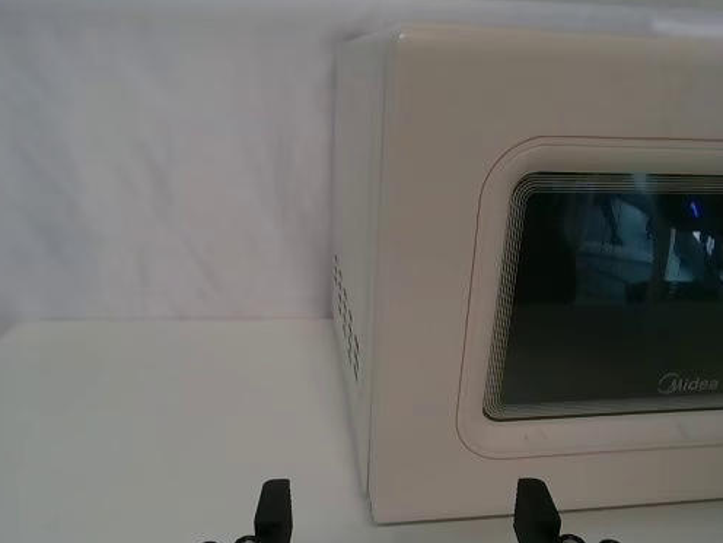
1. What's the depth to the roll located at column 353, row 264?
The camera can't see the roll from here.
2. Where in the image do you see the white cloth backdrop, and how far from the camera (in meters)?
column 120, row 170, 0.503 meters
3. Depth reading at the surface at column 108, row 208?
Its depth is about 0.513 meters.
